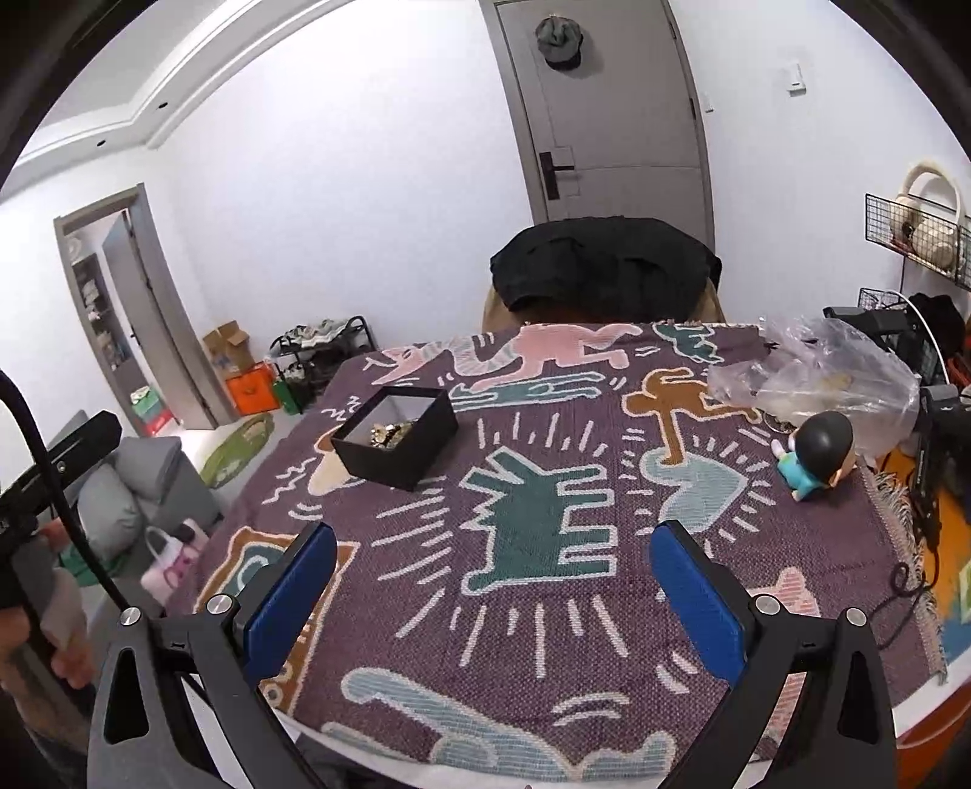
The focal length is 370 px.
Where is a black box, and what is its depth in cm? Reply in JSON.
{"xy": [399, 467], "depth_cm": 37.7}
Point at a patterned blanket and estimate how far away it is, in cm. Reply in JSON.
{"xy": [493, 626], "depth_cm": 25.4}
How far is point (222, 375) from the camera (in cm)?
226.3
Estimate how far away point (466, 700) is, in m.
0.21
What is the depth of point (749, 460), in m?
0.32
